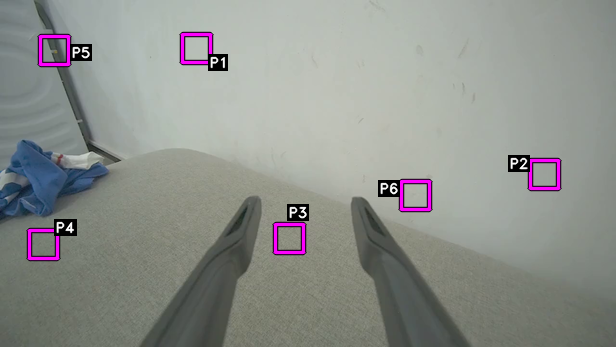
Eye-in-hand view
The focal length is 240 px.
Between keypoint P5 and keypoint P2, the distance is 1793 mm.
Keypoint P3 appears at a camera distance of 322 mm.
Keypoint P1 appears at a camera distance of 639 mm.
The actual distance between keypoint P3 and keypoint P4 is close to 320 mm.
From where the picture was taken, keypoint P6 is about 467 mm away.
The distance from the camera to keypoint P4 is 289 mm.
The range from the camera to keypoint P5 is 1035 mm.
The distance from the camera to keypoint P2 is 342 mm.
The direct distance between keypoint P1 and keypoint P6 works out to 671 mm.
